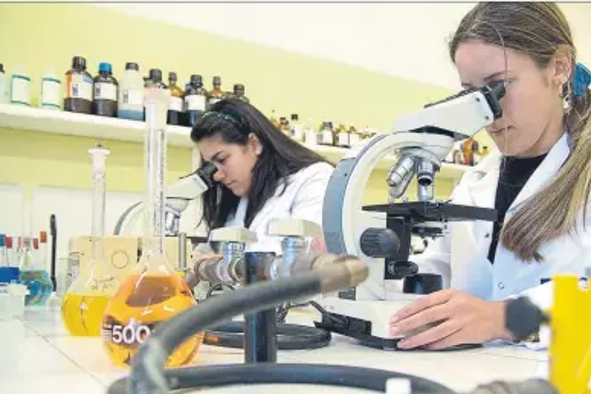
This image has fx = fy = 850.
**Give an estimate of the distance between the microscope located at x=399, y=214 and the yellow clamp stand located at x=582, y=358.**
532 millimeters.

**From where this photo was taken, how far away is the microscope located at x=399, y=214?**
1226 millimeters.

